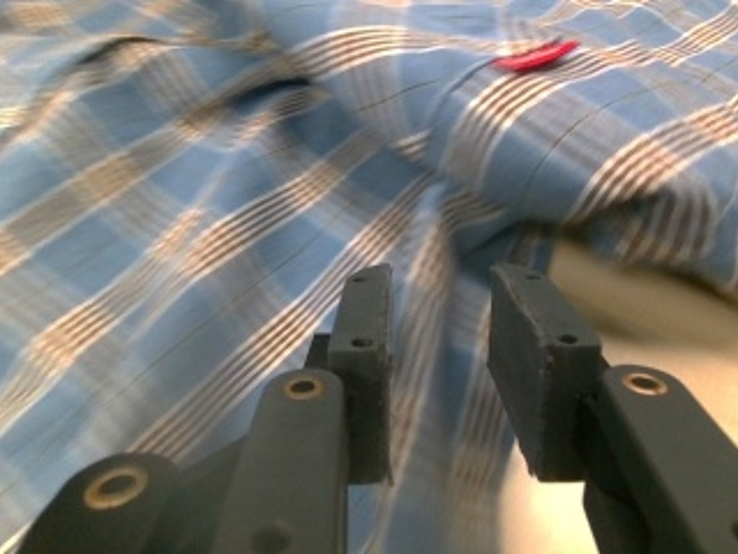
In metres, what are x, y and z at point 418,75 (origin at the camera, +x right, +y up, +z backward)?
(0.017, 0.069, -0.171)

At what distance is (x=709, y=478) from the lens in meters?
0.05

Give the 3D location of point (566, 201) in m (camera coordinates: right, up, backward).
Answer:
(0.062, 0.023, -0.153)

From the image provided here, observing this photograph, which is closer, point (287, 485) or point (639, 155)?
point (287, 485)

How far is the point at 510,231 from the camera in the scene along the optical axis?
16.9 cm

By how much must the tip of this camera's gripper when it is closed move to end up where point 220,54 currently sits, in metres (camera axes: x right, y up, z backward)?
(-0.077, 0.098, -0.098)

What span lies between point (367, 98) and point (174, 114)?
0.268ft

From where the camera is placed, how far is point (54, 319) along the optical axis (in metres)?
0.16

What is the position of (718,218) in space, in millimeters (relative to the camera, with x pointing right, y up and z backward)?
(107, 18, -147)

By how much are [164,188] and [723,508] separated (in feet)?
0.62

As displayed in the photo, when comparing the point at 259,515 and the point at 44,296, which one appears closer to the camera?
the point at 259,515

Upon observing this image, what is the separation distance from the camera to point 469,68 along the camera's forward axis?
0.551ft

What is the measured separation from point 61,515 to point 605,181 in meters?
0.15

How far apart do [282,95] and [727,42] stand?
0.620 feet

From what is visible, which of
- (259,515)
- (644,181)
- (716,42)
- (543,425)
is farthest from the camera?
(716,42)

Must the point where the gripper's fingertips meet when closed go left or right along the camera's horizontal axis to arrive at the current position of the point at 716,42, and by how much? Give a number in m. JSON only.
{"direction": "right", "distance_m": 0.132}

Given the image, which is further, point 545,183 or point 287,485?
point 545,183

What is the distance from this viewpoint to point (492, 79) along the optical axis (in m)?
0.17

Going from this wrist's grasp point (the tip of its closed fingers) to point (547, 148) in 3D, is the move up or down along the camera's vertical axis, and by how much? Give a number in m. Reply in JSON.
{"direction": "up", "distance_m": 0.046}

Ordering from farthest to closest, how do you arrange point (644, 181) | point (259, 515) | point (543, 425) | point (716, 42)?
point (716, 42) > point (644, 181) > point (543, 425) > point (259, 515)

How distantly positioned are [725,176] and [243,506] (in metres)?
0.17

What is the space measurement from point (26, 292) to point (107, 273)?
0.081 ft

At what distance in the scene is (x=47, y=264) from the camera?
0.571 ft

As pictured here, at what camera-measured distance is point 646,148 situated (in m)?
0.15

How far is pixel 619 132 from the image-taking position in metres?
0.15

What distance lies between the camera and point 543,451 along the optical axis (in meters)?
0.08

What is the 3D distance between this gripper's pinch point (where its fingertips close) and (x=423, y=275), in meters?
0.04
